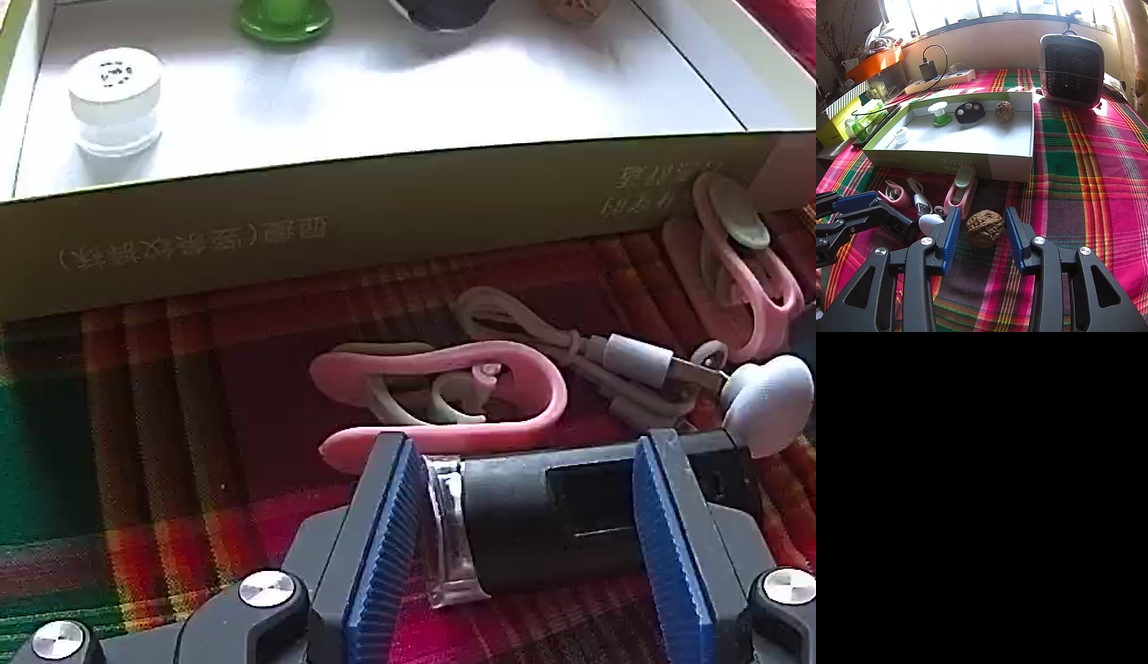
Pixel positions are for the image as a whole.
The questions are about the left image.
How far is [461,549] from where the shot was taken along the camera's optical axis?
4.68 inches

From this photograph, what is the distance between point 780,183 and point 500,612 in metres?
0.147

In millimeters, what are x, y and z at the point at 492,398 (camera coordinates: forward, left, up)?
(144, -17, -13)

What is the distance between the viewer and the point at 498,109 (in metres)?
0.213

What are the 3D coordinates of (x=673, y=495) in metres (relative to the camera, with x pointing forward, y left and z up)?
(0.097, -0.037, -0.024)

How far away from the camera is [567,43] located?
0.796 feet

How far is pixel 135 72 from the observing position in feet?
0.571

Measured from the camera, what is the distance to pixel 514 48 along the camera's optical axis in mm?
235

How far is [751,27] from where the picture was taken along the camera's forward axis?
211 mm

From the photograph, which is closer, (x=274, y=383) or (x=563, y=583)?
(x=563, y=583)

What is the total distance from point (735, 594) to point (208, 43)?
215mm

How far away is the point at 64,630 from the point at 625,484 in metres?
0.092

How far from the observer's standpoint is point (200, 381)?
0.150 metres

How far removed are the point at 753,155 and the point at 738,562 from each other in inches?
5.13

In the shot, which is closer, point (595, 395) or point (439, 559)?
point (439, 559)

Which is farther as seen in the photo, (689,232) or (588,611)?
(689,232)

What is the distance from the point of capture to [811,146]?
0.581 ft
